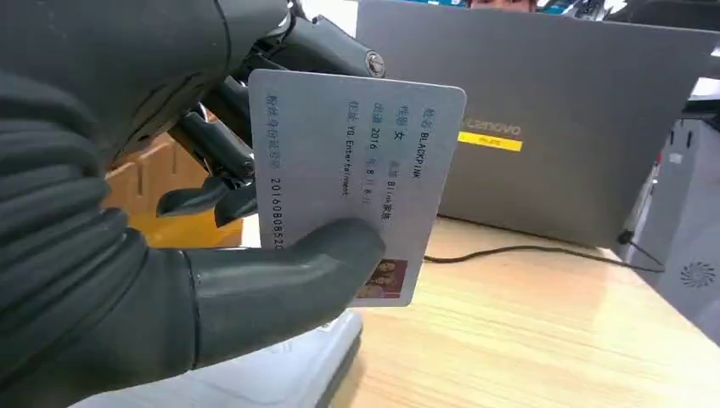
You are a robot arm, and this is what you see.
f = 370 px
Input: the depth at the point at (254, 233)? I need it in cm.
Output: 35.6
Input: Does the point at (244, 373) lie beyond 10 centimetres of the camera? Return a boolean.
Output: True
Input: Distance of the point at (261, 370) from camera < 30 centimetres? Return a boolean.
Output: True
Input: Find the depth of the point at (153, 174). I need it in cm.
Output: 23.0
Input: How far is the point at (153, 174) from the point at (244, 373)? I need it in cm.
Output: 13.9
